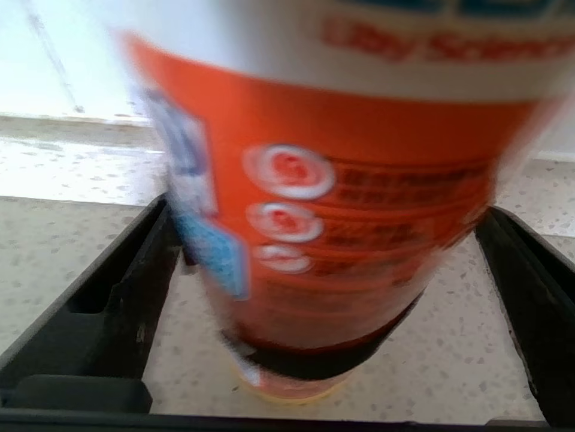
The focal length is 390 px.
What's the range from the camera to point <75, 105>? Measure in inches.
Looks like 6.8 in.
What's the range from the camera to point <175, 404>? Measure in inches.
Looks like 5.8 in.
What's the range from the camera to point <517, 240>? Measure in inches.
Looks like 3.3 in.
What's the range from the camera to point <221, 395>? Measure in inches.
Looks like 5.8 in.
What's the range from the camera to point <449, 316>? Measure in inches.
Looks like 6.8 in.
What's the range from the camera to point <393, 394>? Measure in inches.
Looks like 6.0 in.
